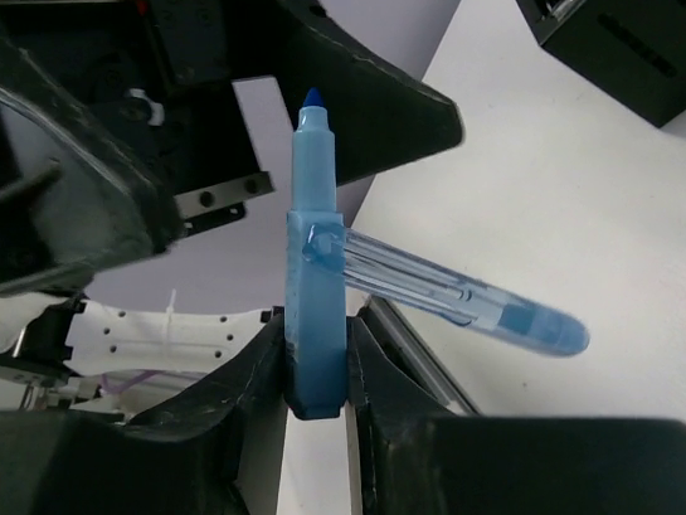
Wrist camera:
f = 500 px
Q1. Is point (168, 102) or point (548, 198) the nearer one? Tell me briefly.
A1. Point (168, 102), I think.

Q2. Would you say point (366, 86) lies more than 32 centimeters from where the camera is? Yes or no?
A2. No

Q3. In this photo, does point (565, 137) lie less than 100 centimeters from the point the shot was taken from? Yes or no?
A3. Yes

